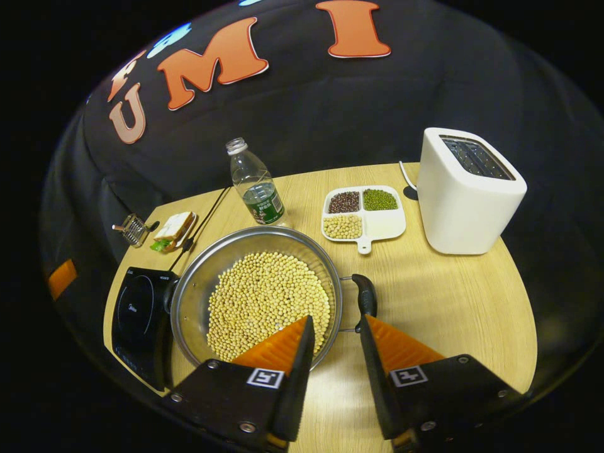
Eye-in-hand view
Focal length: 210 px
The spot at pixel [369, 156] has a depth from the camera of 22 inches.
Measured from the camera, the spot at pixel [358, 293] is 11 inches away.
Between the spot at pixel [472, 207] and the spot at pixel [311, 314], the more distant from the lens is the spot at pixel [311, 314].
